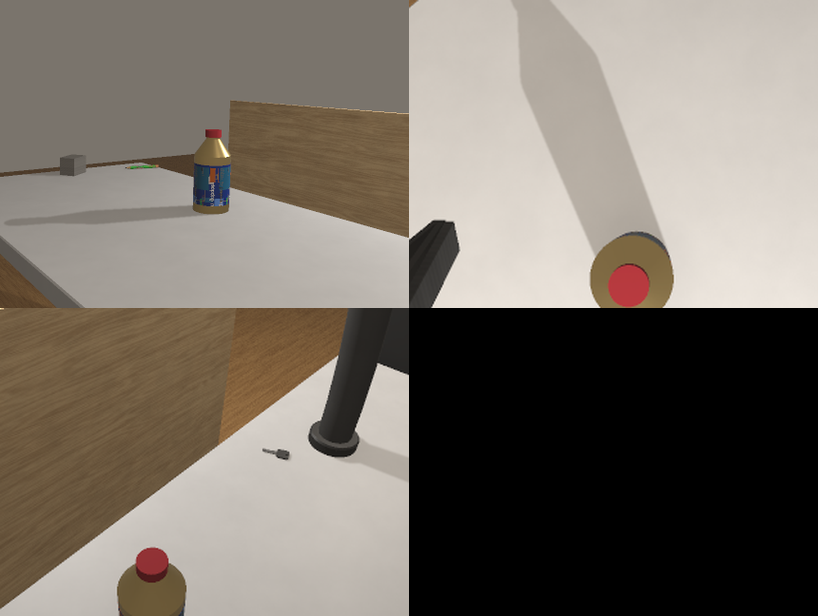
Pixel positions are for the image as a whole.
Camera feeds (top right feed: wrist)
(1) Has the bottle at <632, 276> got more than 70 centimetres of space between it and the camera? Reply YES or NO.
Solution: NO
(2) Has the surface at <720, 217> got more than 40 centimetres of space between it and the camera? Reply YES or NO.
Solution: YES
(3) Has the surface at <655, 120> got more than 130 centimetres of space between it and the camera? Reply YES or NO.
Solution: NO
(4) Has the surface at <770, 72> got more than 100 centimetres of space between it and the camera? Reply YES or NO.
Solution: NO
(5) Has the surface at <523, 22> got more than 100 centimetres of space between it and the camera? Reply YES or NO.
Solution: NO
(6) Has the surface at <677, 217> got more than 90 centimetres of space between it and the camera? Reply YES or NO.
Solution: NO
